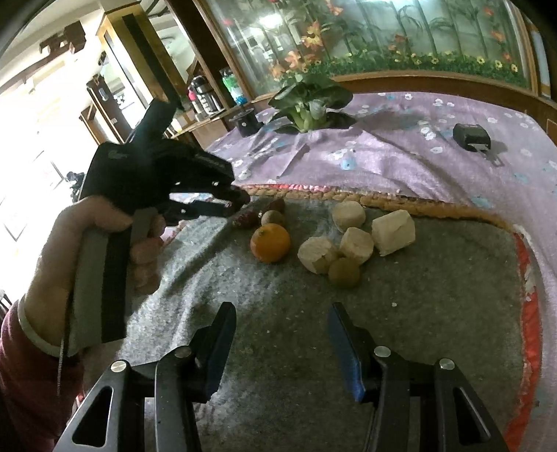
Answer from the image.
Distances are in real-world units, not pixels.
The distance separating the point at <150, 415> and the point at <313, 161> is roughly 0.35 m.
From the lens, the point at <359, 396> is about 0.06 m away.
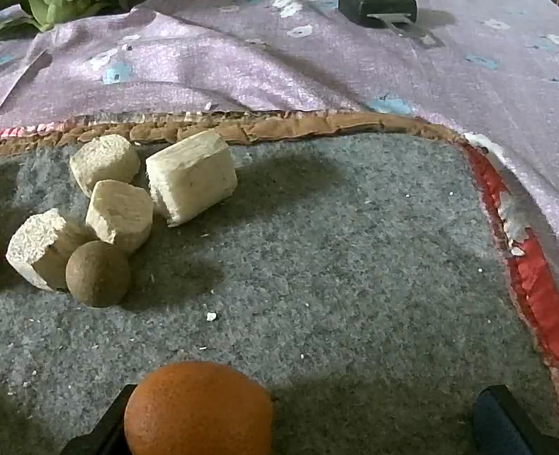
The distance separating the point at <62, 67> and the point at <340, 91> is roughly 0.20 m.
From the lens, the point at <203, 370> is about 0.09 m away.
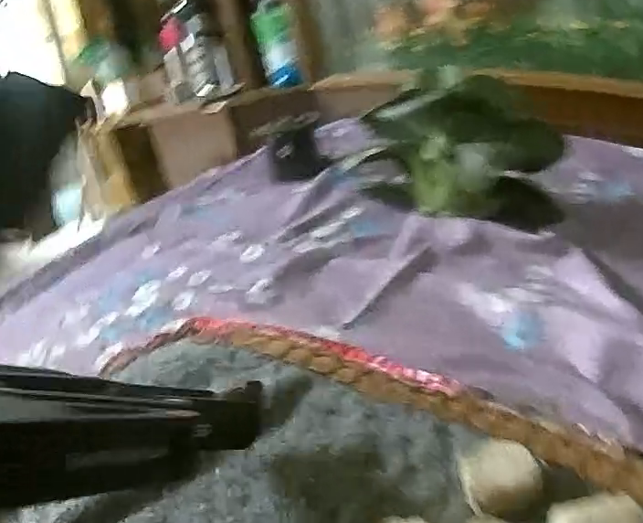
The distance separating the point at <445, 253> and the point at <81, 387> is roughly 0.25 m.
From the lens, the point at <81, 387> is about 0.19 m away.
